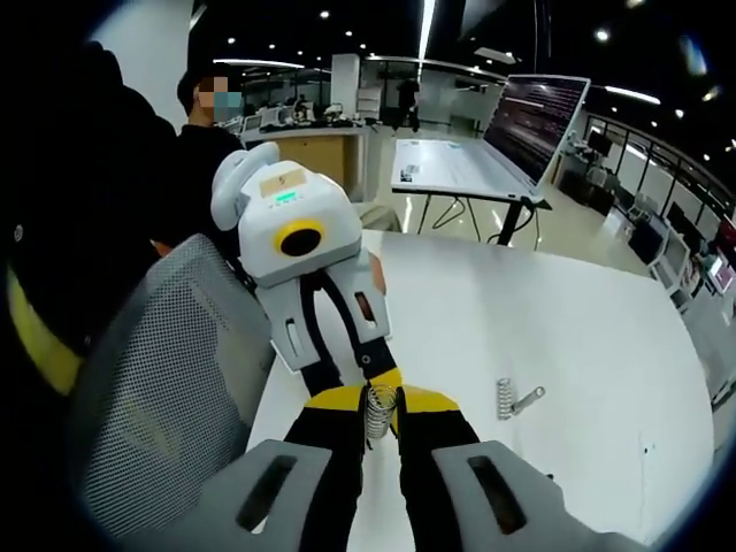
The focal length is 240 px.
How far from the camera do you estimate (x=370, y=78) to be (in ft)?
15.169

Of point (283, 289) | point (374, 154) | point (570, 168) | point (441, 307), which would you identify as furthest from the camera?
point (570, 168)

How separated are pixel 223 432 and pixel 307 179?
27.3 centimetres

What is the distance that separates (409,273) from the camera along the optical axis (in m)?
0.404

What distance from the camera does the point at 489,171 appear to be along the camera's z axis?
400mm

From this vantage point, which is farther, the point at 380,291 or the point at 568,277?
the point at 568,277

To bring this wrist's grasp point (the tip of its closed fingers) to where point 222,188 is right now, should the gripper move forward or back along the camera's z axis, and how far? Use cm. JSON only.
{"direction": "back", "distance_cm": 1.8}

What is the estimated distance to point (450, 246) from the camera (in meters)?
0.468

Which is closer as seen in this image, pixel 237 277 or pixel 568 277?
pixel 237 277

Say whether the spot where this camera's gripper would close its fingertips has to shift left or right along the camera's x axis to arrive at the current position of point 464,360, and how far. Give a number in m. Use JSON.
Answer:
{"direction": "right", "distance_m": 0.106}

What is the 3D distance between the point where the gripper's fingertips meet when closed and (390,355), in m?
0.030

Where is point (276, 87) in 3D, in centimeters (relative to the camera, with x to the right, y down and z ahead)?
(-252.7, -481.9, 426.4)

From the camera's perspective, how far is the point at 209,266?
0.701 ft

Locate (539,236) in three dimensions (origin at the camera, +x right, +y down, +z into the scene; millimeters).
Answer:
(1738, -477, 2167)

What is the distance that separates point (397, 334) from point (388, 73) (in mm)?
6686

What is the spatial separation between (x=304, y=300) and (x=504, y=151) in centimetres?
52.0

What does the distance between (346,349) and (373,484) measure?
168mm

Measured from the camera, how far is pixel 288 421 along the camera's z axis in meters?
0.219

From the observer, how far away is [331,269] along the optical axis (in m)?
0.164

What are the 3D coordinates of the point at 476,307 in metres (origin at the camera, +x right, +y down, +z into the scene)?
(0.152, 0.041, 0.351)

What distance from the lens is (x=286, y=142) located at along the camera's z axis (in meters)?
1.733

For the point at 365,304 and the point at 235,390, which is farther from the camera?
the point at 235,390

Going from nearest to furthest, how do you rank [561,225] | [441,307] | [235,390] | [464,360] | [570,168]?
[235,390]
[464,360]
[441,307]
[561,225]
[570,168]

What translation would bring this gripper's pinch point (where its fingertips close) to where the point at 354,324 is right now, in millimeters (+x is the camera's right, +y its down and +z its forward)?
(-19, -33, 32)

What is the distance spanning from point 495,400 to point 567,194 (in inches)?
203.60

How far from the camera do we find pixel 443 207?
245.5 cm

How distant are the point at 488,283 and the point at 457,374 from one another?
0.189 meters
